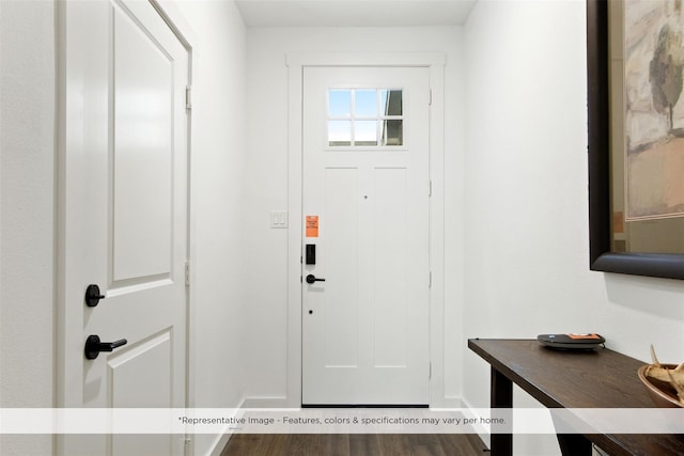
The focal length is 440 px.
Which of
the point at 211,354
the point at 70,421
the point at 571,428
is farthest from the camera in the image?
the point at 211,354

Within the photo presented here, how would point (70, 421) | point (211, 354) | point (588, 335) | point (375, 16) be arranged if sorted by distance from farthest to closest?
point (375, 16) > point (211, 354) > point (588, 335) > point (70, 421)

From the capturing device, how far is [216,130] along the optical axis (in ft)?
7.95

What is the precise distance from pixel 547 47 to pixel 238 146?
6.27ft

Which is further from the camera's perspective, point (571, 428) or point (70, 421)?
point (70, 421)

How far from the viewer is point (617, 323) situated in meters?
1.35

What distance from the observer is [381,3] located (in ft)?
9.24

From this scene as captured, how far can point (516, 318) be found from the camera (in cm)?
213

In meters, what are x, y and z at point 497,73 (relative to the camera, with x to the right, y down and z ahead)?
(0.87, -0.87, 2.44)

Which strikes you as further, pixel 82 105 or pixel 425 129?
pixel 425 129

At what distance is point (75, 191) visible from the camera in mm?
1131

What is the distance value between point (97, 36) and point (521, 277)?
194cm

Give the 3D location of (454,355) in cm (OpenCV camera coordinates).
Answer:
(80, 90, 310)

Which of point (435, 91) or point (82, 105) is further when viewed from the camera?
point (435, 91)

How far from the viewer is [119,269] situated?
138cm

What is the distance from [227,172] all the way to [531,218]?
5.65 feet

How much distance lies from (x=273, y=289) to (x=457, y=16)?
229 cm

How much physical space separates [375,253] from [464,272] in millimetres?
638

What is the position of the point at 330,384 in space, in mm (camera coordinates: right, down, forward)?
(-80, 1125, 3119)

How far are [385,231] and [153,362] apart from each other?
187 centimetres

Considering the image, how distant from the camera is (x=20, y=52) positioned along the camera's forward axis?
95 cm

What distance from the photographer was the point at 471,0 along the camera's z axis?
2768 mm

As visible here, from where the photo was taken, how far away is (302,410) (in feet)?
10.1
